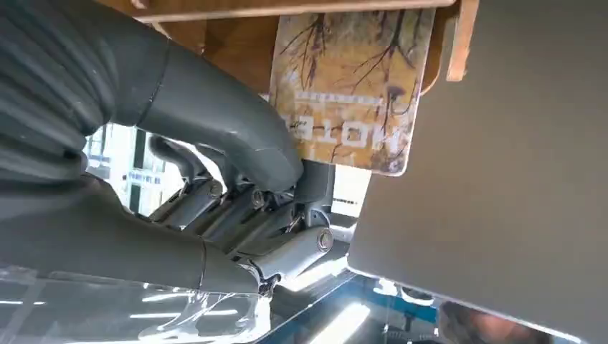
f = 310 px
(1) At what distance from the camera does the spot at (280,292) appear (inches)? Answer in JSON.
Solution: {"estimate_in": 180.2}
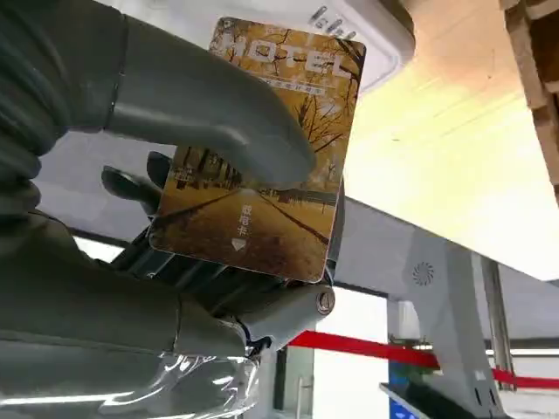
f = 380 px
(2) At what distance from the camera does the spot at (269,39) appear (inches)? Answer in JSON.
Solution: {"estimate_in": 6.2}
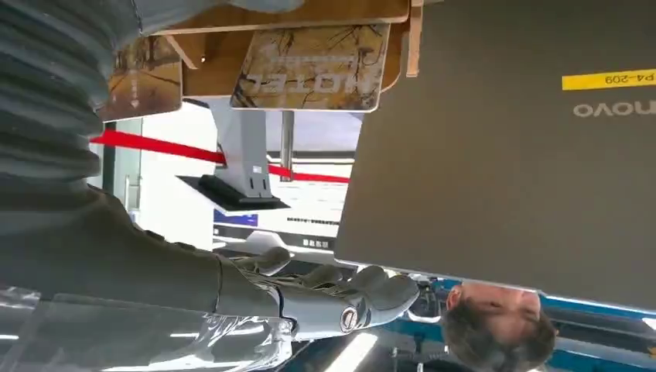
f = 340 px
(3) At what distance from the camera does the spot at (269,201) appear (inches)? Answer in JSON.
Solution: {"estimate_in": 61.6}
